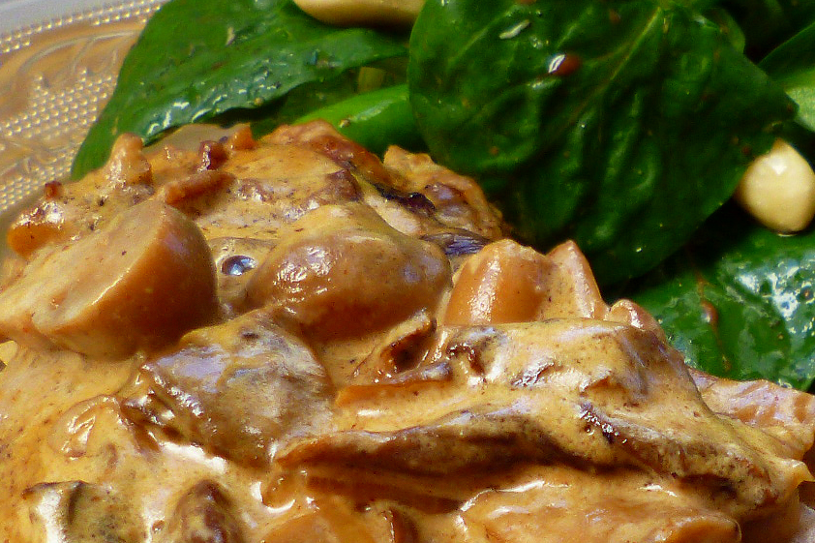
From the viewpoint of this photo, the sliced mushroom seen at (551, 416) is nineteen centimetres away.
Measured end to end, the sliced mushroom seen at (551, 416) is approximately five centimetres.
